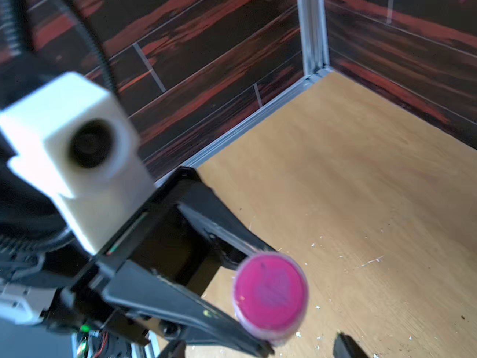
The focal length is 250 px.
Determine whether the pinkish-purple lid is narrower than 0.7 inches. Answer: no
